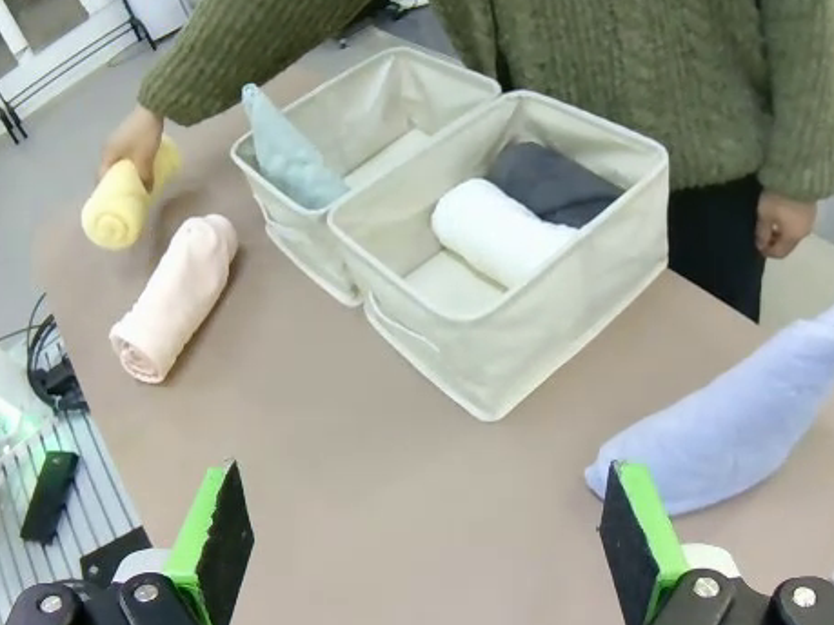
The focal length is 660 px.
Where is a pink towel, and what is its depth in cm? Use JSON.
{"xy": [186, 284], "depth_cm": 74.9}
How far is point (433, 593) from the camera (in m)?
0.52
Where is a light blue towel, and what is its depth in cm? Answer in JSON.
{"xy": [291, 162], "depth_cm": 73.8}
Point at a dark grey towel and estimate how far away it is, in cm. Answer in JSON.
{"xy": [533, 175], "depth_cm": 70.0}
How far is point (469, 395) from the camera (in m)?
0.60
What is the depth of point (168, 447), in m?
0.69
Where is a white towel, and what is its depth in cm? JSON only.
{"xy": [493, 231], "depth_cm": 66.9}
